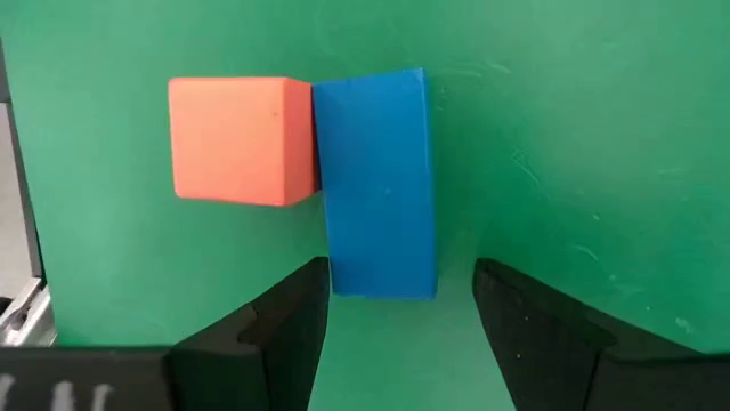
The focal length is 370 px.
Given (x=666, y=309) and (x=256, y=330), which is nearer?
(x=256, y=330)

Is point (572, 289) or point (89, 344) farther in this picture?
point (89, 344)

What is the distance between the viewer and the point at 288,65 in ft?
0.359

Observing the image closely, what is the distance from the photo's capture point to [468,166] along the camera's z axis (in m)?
0.101

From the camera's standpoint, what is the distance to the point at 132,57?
0.123 metres

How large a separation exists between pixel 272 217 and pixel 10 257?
0.432 feet

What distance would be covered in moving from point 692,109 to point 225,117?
0.109 meters

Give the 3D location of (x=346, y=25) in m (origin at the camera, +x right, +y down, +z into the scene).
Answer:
(-0.006, -0.051, 0.103)

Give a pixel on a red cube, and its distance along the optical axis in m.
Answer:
[241,140], 0.085 m

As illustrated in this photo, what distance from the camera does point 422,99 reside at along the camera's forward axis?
85 millimetres

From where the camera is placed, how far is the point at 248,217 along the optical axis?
0.123 m

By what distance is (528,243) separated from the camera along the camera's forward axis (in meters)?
0.101

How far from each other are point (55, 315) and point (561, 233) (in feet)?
0.655

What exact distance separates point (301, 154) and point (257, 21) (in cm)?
4.9

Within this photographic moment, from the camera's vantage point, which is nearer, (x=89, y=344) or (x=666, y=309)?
(x=666, y=309)

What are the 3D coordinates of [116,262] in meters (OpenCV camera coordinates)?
(-0.097, 0.021, 0.142)

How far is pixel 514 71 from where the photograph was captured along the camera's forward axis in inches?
3.70

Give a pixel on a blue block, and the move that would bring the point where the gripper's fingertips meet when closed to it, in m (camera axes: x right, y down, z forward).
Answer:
(376, 184), offset (-0.008, -0.024, -0.017)

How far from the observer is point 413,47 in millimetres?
99
